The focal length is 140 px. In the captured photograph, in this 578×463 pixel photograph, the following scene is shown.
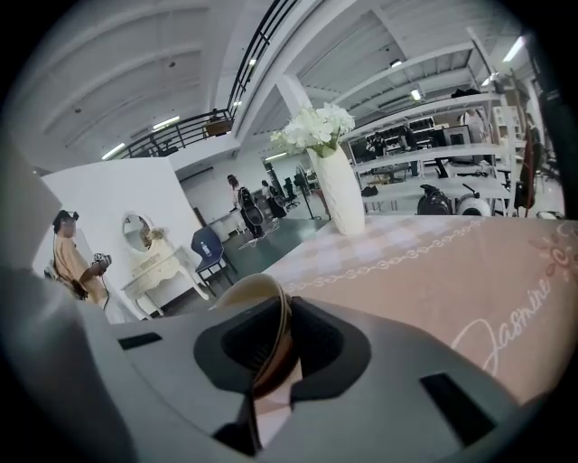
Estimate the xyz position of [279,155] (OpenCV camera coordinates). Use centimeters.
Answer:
(-33.5, -308.2, 529.4)

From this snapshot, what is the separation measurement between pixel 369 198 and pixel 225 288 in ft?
7.34

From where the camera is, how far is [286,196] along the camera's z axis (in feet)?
18.78

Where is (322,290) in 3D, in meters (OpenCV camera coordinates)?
(0.052, 0.089, 0.186)

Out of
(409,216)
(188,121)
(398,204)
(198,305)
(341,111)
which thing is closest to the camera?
(341,111)

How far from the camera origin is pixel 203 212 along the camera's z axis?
12.964 ft

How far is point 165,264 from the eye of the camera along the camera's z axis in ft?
4.29

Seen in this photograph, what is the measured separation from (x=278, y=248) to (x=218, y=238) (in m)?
0.95

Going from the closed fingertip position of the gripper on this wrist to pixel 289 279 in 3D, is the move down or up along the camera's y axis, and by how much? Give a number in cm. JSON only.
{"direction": "down", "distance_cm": 3.9}

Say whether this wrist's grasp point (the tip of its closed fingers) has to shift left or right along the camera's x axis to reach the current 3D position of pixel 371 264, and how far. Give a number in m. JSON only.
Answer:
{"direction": "right", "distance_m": 0.137}

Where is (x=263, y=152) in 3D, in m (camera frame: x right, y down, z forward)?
(-0.950, -3.028, 4.887)

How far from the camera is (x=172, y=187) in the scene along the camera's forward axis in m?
1.62

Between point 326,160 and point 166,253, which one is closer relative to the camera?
point 326,160

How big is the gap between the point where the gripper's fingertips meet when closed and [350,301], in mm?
103

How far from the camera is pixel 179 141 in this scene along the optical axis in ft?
8.78

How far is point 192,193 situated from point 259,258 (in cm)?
339.0

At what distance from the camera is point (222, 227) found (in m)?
4.24

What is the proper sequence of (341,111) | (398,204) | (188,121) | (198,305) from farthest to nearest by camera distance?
(188,121)
(398,204)
(198,305)
(341,111)

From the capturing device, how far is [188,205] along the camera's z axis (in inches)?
69.71

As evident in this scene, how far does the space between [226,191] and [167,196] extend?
9.335 ft

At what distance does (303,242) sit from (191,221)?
2.08m

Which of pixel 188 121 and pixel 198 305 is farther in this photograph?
pixel 188 121

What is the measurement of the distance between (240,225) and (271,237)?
1.77 meters

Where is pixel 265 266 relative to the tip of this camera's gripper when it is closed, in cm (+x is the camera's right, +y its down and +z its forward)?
(-29.5, 46.0, 175.2)

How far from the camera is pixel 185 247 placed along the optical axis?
1.75m

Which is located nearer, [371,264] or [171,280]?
[371,264]

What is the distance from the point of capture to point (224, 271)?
157.6 cm
